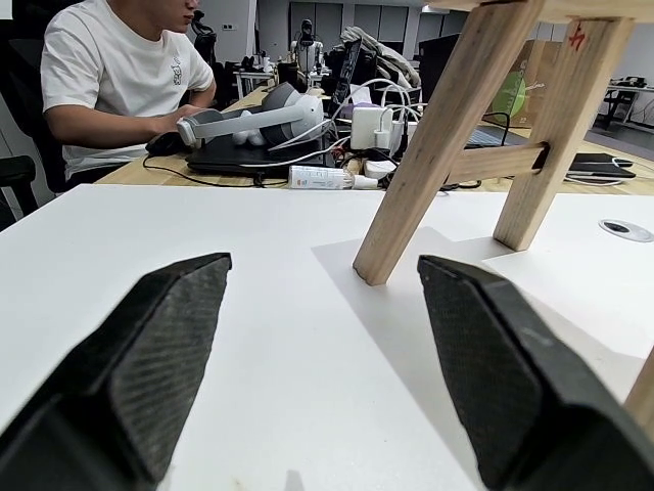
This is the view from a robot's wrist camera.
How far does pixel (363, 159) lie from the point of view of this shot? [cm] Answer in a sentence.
I'd say 61.4 cm.
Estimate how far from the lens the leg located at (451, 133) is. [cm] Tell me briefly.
Roughly 20.4 cm from the viewpoint.
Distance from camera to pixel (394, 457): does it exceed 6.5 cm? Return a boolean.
True
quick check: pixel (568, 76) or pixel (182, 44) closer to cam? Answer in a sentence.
It looks like pixel (568, 76) is nearer.
